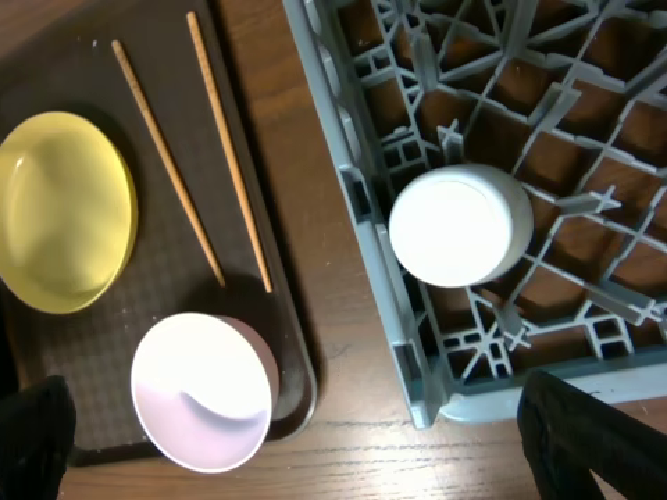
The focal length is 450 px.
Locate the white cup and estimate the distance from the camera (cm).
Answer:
(457, 227), 21.8 cm

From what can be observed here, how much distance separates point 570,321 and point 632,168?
0.322ft

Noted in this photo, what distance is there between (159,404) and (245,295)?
0.371 ft

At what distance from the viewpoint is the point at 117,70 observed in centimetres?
38.5

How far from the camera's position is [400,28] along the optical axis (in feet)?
1.01

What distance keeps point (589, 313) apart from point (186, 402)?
11.96 inches

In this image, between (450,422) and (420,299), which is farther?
(450,422)

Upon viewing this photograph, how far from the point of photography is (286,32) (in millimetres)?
344

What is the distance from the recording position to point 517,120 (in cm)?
29.8

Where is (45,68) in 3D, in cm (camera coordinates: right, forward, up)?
(-27.9, 40.7, 17.6)

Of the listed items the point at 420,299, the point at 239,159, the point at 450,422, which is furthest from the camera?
the point at 239,159

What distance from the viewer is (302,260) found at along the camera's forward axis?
13.78 inches

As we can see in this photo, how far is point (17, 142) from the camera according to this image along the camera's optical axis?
401 mm

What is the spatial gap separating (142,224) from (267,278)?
0.425 feet

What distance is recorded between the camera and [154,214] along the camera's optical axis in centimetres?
38.1

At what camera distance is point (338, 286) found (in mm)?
343

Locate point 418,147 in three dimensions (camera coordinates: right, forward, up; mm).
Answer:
(56, 308, 68)

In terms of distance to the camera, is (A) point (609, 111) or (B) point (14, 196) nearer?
(A) point (609, 111)
